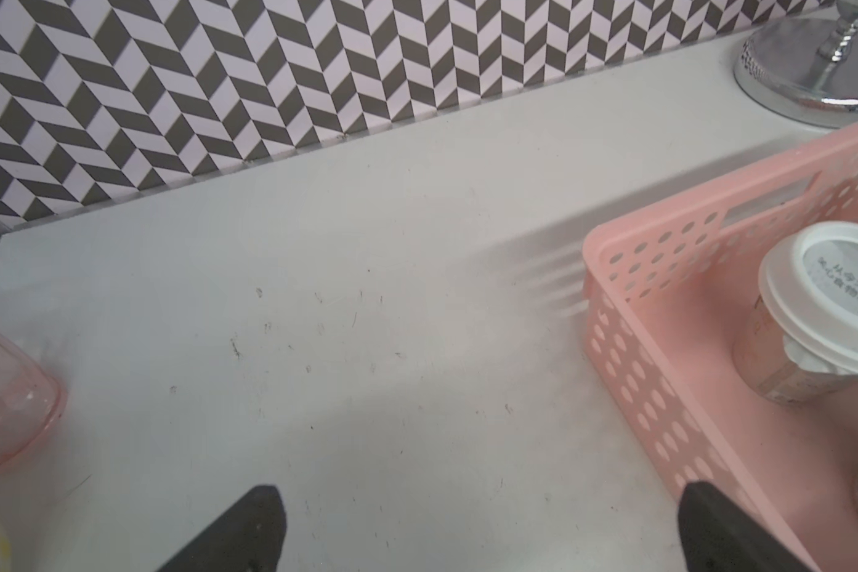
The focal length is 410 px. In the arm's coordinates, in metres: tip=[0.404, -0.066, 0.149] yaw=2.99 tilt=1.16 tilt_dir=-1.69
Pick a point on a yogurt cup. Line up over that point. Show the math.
Yogurt cup: pixel (857, 299)
Where the gripper would land: (476, 556)
Offset right in the image ~ 0.173 m
Offset up in the image ~ 0.080 m
Image right, in the arm's axes = (cos(yaw), sin(yaw)) = (cos(2.99), sin(2.99)) = (-0.989, 0.151)
Image up, in the arm's axes = (-sin(yaw), cos(yaw)) = (-0.151, -0.989)
Move = offset right * image right + offset up * image up = 0.173 * (-0.989, 0.151) + 0.080 * (-0.151, -0.989) = (-0.183, -0.053) m
Goal = tip + move = (0.404, -0.066) + (-0.183, -0.053) = (0.221, -0.119) m
Length of the move = sqrt((-0.183)**2 + (-0.053)**2) = 0.191 m
Lined up before the move (within 0.02 m)? 0.191 >= 0.02, so no
